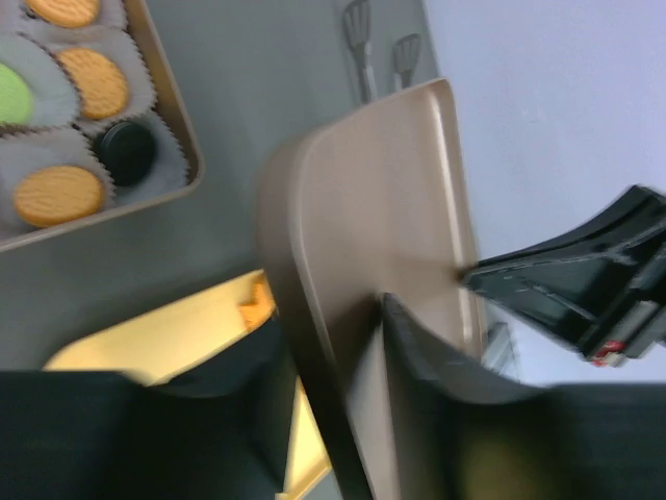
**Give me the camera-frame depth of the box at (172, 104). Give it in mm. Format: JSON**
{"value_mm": 290}

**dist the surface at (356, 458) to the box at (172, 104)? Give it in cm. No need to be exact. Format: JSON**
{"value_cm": 27}

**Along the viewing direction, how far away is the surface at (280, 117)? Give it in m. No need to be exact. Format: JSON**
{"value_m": 0.42}

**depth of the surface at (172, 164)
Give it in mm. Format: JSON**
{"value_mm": 302}

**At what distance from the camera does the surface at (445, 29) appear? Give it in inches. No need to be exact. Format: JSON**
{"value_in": 28}

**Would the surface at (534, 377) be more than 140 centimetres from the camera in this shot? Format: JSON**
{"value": false}

